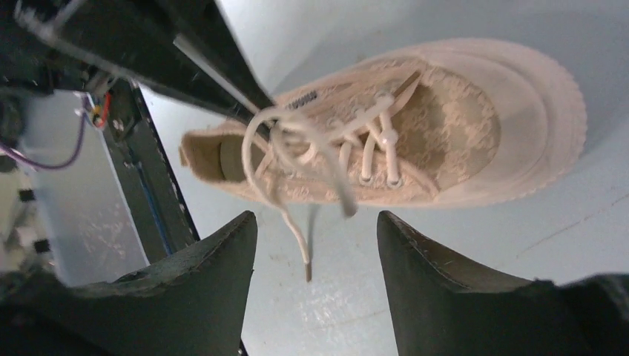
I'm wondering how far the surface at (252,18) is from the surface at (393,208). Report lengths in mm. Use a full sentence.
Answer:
A string stretched from the surface at (393,208) to the surface at (252,18) would measure 212 millimeters.
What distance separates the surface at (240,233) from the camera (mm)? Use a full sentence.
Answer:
Looking through the camera, the surface at (240,233) is about 117 millimeters away.
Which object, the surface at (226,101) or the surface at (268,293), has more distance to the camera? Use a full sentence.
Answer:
Looking at the surface at (226,101) and the surface at (268,293), the one further back is the surface at (268,293).
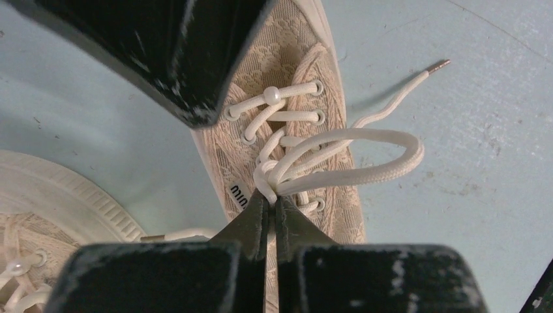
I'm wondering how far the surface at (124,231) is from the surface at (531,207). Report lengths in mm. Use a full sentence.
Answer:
A string stretched from the surface at (531,207) to the surface at (124,231) would measure 320 millimeters.
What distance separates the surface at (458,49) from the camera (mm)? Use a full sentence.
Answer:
Looking through the camera, the surface at (458,49) is about 205 millimeters away.
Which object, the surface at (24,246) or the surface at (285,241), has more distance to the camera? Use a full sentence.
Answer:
Looking at the surface at (24,246) and the surface at (285,241), the one further back is the surface at (24,246).
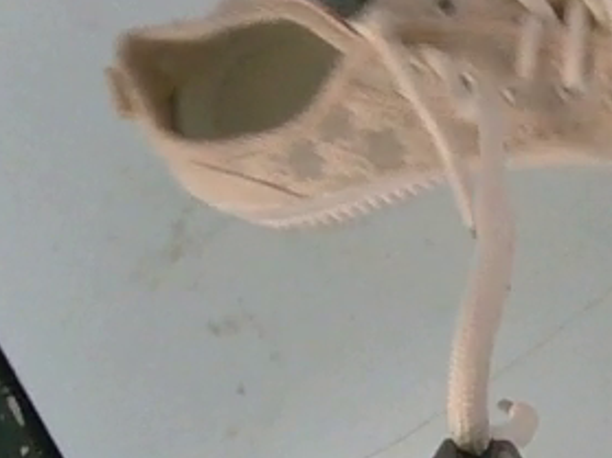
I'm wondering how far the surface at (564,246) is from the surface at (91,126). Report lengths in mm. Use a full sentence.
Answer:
A string stretched from the surface at (91,126) to the surface at (564,246) would measure 206 millimeters.
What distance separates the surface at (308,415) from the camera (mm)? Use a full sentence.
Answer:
Looking through the camera, the surface at (308,415) is about 372 millimeters away.
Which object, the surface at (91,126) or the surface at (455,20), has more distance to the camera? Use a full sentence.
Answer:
Looking at the surface at (91,126) and the surface at (455,20), the one further back is the surface at (91,126).
